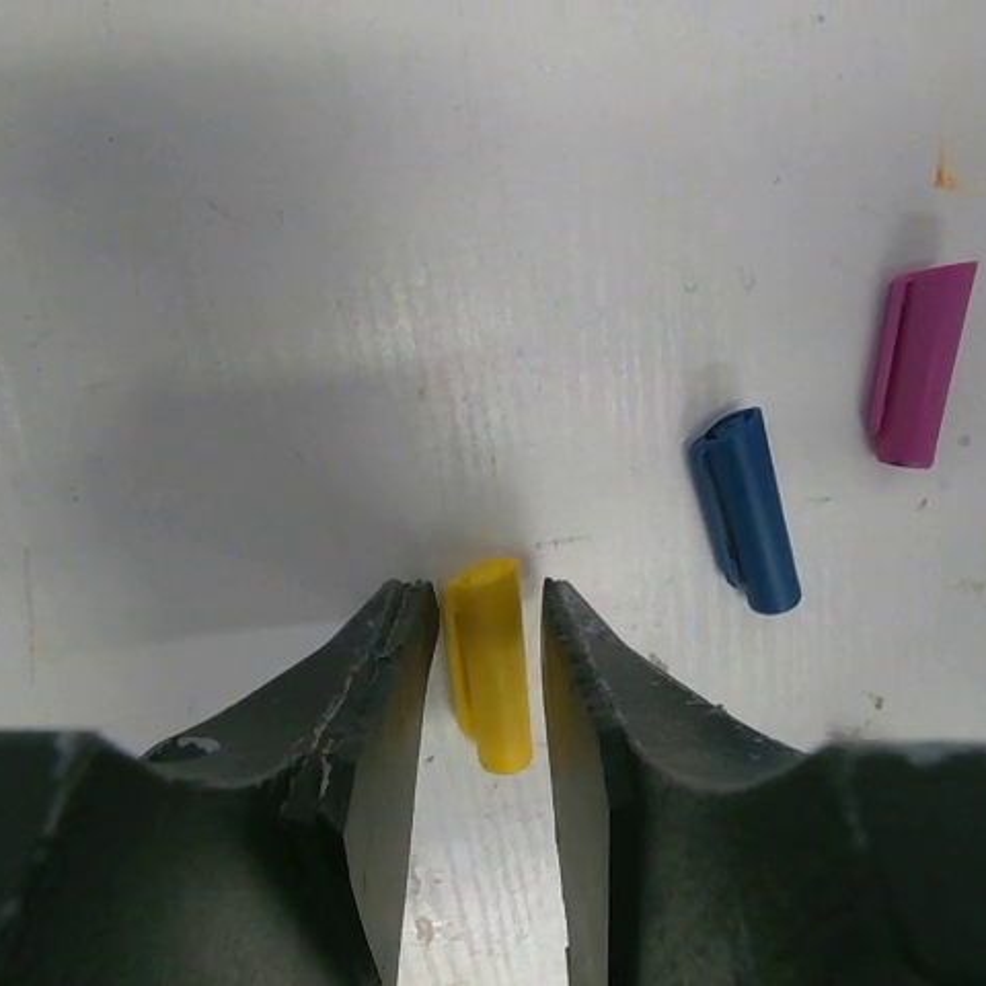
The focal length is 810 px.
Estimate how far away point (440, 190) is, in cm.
13.8
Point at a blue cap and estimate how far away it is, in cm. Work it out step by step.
Location: (734, 473)
Edge pixels: (722, 420), (764, 613)
Span in the image = sqrt((764 - 722)^2 + (613 - 420)^2) = 198 px
True span ≈ 4.1 cm
Depth = focal length * true span / span in the image = 810 * 4.1 / 198 = 16.8 cm
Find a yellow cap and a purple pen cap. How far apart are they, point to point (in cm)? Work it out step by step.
Yellow cap: at (483, 600), depth ≈ 14.7 cm
Purple pen cap: at (925, 298), depth ≈ 15.8 cm
Gap in the image plane ≈ 10.5 cm
Depth gap = 15.8 - 14.7 = 1.1 cm
Distance = sqrt(gap in the image plane^2 + depth gap^2) = sqrt(10.5^2 + 1.1^2) = 10.6 cm
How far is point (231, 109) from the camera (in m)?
0.128
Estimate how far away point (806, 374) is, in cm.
16.4
